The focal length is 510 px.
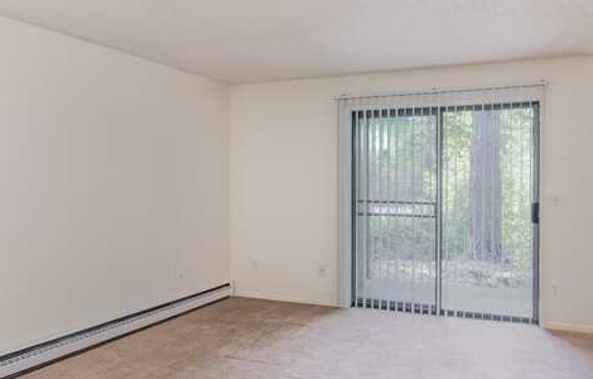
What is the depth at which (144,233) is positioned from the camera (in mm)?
4452

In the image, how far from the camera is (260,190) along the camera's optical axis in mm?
5555

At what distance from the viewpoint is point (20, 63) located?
3.37 metres

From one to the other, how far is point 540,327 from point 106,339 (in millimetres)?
3549

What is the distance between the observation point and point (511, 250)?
4.39 meters

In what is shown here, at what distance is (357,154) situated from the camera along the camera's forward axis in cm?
505

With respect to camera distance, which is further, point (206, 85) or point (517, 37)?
point (206, 85)

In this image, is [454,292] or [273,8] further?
[454,292]

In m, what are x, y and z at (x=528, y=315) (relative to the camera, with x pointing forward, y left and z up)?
(4.43, -2.03, -1.10)

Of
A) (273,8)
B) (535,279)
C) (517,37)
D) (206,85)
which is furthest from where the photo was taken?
(206,85)

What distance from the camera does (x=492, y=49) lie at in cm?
399

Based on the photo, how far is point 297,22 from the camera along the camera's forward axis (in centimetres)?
335

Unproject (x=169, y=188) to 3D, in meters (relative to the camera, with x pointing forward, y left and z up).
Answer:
(4.74, 1.17, 0.01)

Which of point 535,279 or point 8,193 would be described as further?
point 535,279

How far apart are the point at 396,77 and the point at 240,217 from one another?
7.44ft

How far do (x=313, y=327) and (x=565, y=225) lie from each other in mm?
2315

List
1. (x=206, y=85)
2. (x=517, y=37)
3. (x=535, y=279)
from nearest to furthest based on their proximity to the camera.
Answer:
(x=517, y=37) → (x=535, y=279) → (x=206, y=85)

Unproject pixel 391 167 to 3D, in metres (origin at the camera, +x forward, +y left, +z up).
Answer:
(4.86, -0.92, 0.21)

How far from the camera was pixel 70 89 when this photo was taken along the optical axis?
147 inches

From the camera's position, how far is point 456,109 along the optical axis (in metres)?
4.58

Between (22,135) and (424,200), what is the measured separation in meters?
3.32

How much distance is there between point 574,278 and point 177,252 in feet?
11.6

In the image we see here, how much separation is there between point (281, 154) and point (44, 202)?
2.50m
